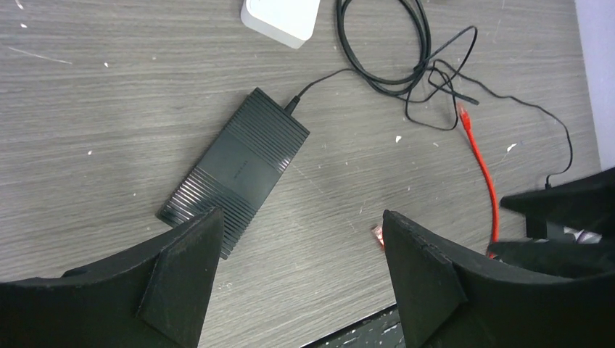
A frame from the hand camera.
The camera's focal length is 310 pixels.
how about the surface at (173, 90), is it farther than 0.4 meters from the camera no
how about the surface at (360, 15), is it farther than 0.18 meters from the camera yes
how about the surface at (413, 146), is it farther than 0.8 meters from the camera no
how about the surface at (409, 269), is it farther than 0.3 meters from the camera no
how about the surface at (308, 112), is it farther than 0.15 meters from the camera yes
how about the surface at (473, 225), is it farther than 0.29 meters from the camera yes
